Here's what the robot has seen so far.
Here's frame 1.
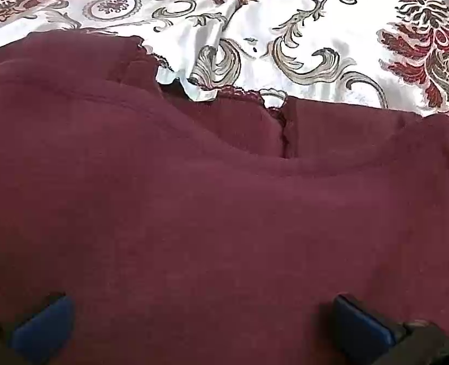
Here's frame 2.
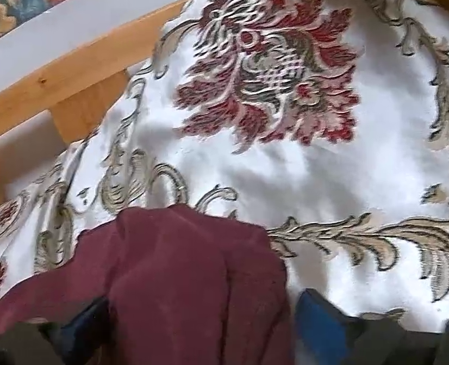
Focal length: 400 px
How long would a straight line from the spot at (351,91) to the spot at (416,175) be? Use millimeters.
My estimate is 90 mm.
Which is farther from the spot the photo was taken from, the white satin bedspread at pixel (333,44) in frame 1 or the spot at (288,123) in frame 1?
The more distant is the white satin bedspread at pixel (333,44) in frame 1.
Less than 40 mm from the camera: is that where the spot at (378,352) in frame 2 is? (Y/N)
N
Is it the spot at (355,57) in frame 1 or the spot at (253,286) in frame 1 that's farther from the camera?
I'd go with the spot at (355,57) in frame 1.
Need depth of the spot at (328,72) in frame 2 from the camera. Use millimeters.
I'd estimate 274 mm.
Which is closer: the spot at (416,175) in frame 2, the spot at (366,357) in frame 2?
The spot at (366,357) in frame 2 is nearer the lens.
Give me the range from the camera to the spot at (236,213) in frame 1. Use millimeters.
169 mm or so.
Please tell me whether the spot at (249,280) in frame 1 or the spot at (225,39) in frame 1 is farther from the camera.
The more distant is the spot at (225,39) in frame 1.
